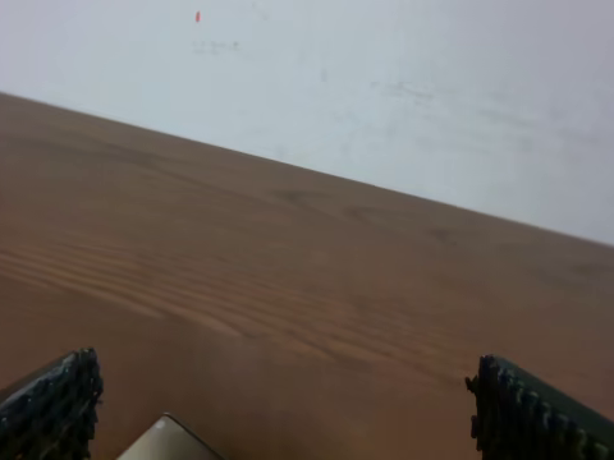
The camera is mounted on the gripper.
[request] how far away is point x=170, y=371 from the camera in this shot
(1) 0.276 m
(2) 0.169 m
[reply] 1
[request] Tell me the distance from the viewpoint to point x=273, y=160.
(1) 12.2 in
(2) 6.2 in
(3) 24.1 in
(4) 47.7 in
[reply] 3
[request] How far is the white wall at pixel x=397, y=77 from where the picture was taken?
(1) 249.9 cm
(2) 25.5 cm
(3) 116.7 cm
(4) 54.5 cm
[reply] 4
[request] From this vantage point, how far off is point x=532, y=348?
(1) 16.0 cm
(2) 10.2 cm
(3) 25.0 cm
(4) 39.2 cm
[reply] 4
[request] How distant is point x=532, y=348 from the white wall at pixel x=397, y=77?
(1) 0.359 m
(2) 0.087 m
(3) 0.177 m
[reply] 1
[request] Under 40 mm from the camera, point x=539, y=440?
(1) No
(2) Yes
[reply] 1
